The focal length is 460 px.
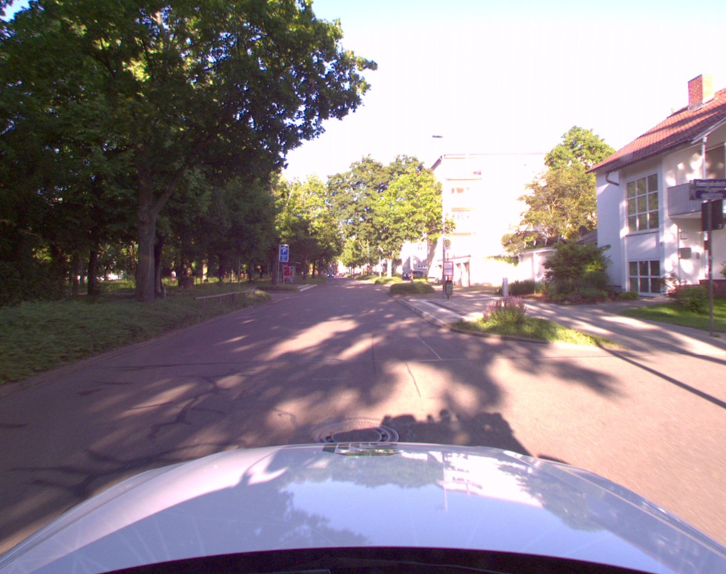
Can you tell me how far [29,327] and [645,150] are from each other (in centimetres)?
2076

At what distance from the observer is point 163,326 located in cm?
1196

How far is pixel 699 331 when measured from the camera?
10.1 metres

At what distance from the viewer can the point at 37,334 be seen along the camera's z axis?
7.68m

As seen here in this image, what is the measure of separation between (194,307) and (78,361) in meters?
6.78

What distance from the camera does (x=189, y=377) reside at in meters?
6.81

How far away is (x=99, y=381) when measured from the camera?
680 cm

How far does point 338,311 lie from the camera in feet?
57.6

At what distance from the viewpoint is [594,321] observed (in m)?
12.1

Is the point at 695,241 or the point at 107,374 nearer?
the point at 107,374

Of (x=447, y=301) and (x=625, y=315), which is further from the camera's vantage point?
(x=447, y=301)

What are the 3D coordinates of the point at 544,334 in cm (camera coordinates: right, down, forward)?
(390, 101, 1002)

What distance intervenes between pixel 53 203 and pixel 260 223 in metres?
9.83

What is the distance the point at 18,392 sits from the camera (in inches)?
253

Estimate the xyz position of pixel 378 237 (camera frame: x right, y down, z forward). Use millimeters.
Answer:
(1805, -5888, 54927)

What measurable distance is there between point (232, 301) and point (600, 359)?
1535 centimetres

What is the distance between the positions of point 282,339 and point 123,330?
3387 mm

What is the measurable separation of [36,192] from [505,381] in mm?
15449

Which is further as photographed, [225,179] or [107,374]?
[225,179]

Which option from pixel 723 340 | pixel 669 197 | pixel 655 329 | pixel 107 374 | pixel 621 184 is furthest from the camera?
pixel 621 184

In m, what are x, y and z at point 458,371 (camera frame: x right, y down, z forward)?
(1.44, 1.26, 7.02)

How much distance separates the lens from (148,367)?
25.1ft

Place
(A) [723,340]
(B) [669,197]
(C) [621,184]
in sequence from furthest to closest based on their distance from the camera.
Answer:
(C) [621,184] → (B) [669,197] → (A) [723,340]
